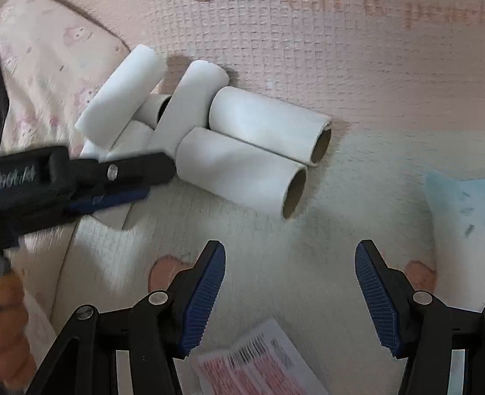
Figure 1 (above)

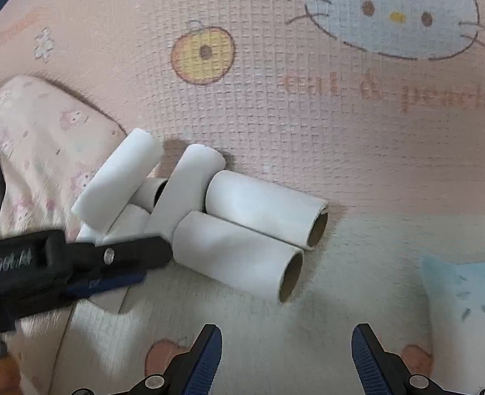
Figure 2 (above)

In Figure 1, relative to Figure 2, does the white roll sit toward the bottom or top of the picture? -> top
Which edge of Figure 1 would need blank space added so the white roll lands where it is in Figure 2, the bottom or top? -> top
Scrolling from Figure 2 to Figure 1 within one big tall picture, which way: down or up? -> down
